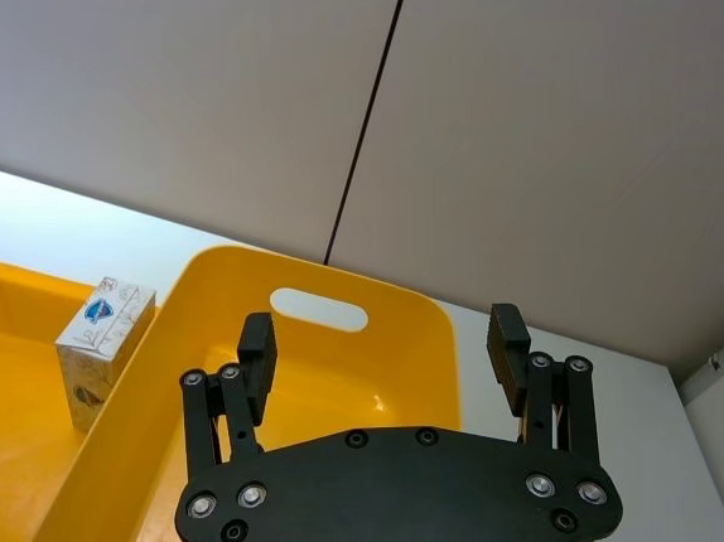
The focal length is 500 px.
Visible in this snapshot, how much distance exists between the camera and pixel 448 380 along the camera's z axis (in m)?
0.350

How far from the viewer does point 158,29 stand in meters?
0.404

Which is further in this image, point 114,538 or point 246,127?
point 246,127

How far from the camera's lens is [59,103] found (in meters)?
0.462

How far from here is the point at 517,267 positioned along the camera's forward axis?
0.498 meters

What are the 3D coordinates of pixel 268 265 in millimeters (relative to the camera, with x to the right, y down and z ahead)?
(-70, -4, 372)

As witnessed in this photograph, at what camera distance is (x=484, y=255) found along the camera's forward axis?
495 mm

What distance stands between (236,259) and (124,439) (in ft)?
0.467

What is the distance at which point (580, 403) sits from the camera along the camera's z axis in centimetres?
14.6

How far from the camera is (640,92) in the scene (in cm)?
36.7

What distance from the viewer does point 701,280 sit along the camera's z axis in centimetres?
46.6

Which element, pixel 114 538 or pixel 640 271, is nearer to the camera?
pixel 114 538

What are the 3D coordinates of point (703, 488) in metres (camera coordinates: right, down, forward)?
(0.333, 0.213, 0.476)

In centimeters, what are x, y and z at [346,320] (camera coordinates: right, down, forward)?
(-1.6, 5.0, 49.8)

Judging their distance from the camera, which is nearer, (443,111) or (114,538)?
(114,538)

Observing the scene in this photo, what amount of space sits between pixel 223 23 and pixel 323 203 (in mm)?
178

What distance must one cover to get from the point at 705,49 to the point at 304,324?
1.160 ft

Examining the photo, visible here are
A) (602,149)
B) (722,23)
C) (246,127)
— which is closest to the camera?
(722,23)

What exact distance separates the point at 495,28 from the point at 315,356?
294 mm

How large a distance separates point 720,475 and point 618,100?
39.5 centimetres

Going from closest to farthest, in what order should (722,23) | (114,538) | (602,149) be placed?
(114,538) < (722,23) < (602,149)

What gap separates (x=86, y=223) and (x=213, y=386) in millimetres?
410

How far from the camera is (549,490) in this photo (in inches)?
4.09
